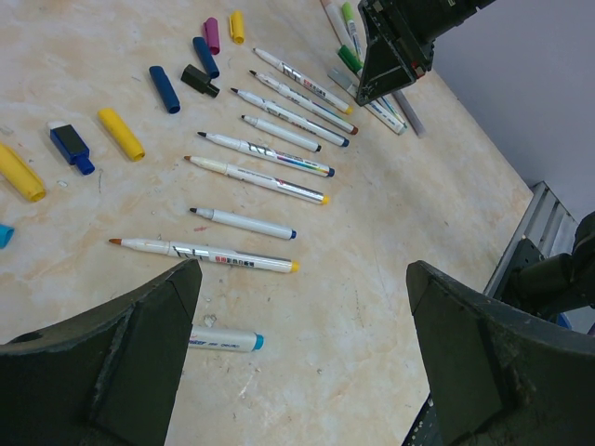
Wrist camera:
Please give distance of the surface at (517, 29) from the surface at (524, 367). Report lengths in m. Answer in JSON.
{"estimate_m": 0.698}
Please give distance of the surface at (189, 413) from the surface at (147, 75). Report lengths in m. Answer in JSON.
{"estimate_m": 0.263}
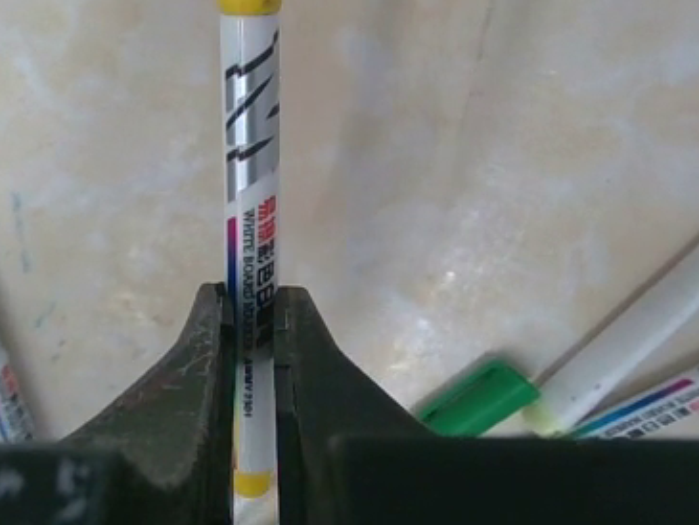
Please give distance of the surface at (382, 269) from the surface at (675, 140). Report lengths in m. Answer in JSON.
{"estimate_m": 0.085}
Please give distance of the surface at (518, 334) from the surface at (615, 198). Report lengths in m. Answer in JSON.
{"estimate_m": 0.046}
